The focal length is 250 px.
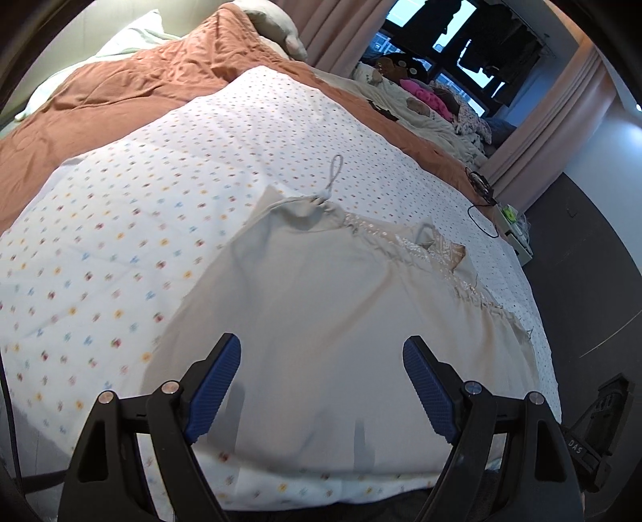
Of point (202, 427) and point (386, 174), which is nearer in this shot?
point (202, 427)

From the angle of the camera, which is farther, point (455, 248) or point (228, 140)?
point (455, 248)

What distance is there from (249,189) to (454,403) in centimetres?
31.8

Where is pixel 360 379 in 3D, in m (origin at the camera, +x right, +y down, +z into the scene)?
(0.038, 0.099, 0.211)

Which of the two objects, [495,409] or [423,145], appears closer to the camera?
[495,409]

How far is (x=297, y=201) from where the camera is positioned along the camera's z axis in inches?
11.22

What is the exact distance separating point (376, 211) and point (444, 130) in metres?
1.06

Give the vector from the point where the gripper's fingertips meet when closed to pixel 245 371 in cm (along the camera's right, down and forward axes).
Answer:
(-5.4, 3.9, 3.8)

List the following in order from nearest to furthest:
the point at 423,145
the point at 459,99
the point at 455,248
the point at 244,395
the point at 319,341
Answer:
the point at 244,395
the point at 319,341
the point at 455,248
the point at 423,145
the point at 459,99

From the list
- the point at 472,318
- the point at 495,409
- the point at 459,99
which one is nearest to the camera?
the point at 495,409

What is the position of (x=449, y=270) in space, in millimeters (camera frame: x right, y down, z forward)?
(246, -4, 422)

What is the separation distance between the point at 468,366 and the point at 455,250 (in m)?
0.27

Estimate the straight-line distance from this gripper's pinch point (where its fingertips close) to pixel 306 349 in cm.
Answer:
8.1

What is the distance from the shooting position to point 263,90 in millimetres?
541

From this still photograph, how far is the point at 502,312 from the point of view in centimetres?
40.7

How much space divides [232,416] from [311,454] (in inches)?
2.65

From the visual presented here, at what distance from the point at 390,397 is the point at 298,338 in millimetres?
108

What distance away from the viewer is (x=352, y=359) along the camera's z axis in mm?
220

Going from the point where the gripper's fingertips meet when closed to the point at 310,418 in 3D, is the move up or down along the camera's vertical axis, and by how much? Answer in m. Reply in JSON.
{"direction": "down", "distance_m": 0.079}

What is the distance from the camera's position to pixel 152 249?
191 millimetres

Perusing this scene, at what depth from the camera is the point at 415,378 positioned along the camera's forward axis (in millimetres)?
94

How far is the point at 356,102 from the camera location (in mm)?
700

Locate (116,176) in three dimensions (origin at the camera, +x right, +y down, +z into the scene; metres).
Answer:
(-0.248, -0.118, 0.211)

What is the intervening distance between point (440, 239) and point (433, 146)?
0.55 m

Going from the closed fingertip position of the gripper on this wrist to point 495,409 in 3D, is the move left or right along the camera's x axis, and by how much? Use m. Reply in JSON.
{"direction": "right", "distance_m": 0.056}

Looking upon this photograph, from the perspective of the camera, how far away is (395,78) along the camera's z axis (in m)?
1.35

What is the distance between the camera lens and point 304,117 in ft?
1.87
